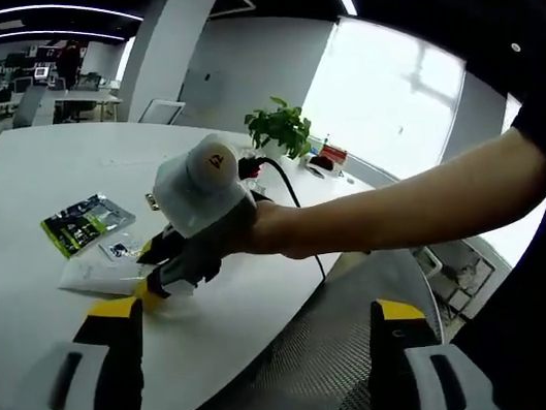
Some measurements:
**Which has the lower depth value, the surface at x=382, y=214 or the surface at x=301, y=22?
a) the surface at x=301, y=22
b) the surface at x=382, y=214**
b

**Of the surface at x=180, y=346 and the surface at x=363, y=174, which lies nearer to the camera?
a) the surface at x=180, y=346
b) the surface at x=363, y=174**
a

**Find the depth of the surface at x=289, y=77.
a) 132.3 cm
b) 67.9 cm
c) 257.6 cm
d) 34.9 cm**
c

